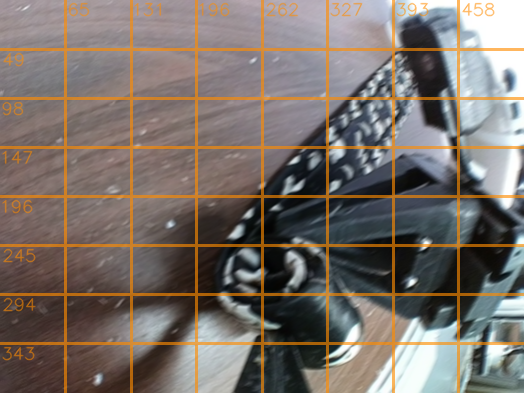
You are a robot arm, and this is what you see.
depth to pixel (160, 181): 10.9 cm
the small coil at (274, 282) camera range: 9.4 cm
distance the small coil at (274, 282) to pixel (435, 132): 48.1 cm
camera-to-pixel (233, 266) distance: 10.7 cm
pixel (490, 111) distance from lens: 8.4 cm
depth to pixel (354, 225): 10.7 cm
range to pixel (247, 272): 10.2 cm
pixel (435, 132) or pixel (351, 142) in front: pixel (351, 142)
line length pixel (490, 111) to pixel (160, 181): 14.2 cm
